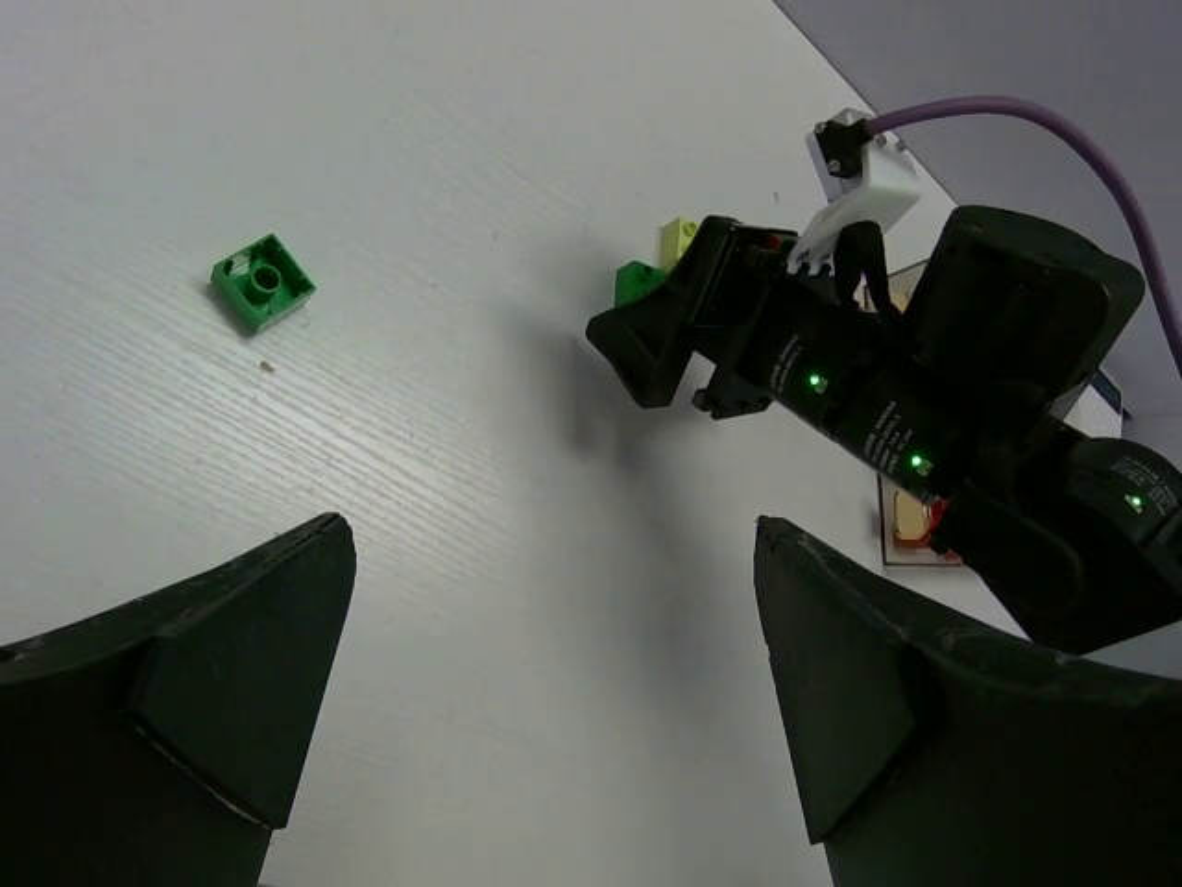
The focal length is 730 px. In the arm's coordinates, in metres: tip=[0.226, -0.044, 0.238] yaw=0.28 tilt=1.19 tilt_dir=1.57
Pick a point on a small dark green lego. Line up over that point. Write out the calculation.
Small dark green lego: at (261, 281)
Where the gripper would land: (285, 572)
Gap right in the image ≈ -0.026 m
Gap up in the image ≈ 0.133 m
Image right, in the arm's axes = (cos(yaw), sin(yaw)) = (cos(0.28), sin(0.28)) = (0.961, 0.276)
Image up, in the arm's axes = (-sin(yaw), cos(yaw)) = (-0.276, 0.961)
Move = gap right × image right + gap up × image up = -0.026 × (0.961, 0.276) + 0.133 × (-0.276, 0.961) = (-0.062, 0.121) m
New position = tip + move = (0.226, -0.044) + (-0.062, 0.121) = (0.164, 0.077) m
Distance to move = √((-0.062)² + 0.121²) = 0.136 m
Already lined up (within 0.02 m)? 0.136 ≥ 0.02, so no
